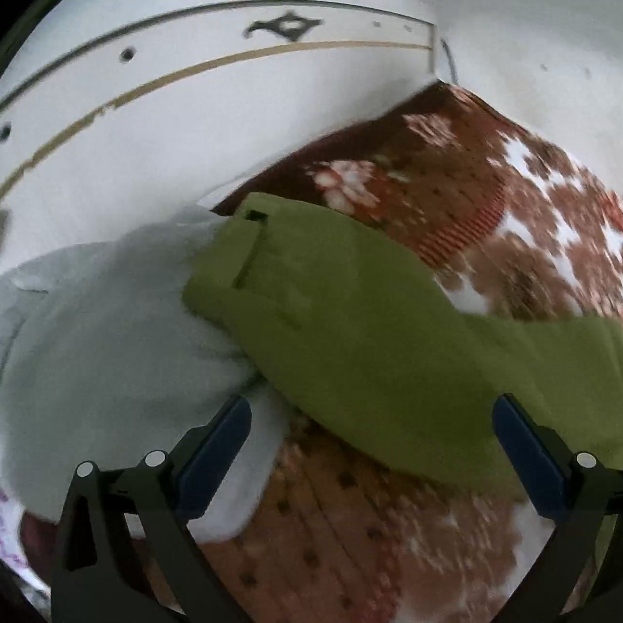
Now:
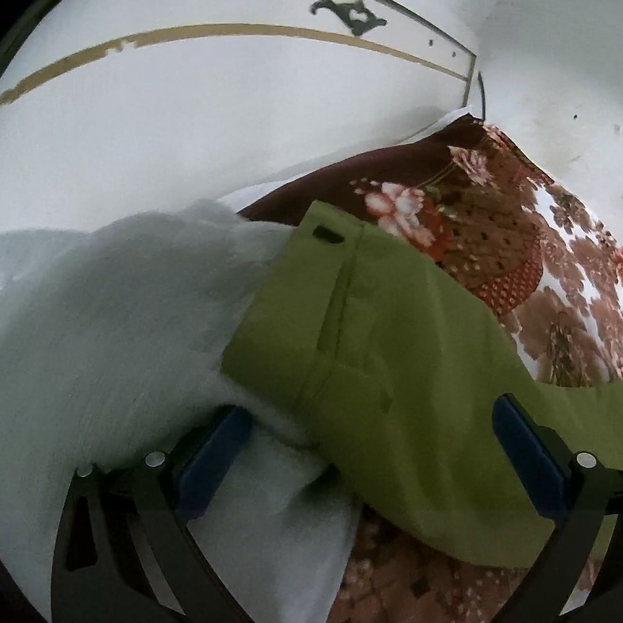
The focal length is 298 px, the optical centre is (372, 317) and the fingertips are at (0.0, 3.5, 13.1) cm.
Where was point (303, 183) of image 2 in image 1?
[262, 176]
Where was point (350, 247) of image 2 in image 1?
[272, 221]
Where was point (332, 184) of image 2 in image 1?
[286, 171]
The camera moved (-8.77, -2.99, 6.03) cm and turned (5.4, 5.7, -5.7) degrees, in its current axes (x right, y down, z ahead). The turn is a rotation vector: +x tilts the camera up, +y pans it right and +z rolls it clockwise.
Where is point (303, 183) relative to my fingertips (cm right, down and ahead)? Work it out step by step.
In image 1: (262, 176)
Lens distortion: too large to triangulate
Depth ≈ 27.7 cm
Right of the camera ≈ -7.0 cm
Down from the camera ≈ -13.6 cm
Offset = (right, down, depth) - fingertips = (-7.0, -13.6, 27.7) - (0.0, 3.5, 13.1) = (-7.0, -17.1, 14.6) cm
Would the fingertips close on that exact spot? no
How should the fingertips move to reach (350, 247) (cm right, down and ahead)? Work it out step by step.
In image 1: (272, 221)
Lens distortion: too large to triangulate
Depth ≈ 17.8 cm
Right of the camera = (x - centre x) * depth / focal length = (350 - 372) * 17.8 / 298 = -1.3 cm
Down from the camera = (y - centre y) * depth / focal length = (247 - 317) * 17.8 / 298 = -4.2 cm
Offset = (right, down, depth) - fingertips = (-1.3, -4.2, 17.8) - (0.0, 3.5, 13.1) = (-1.3, -7.7, 4.7) cm
Would the fingertips close on that exact spot? no
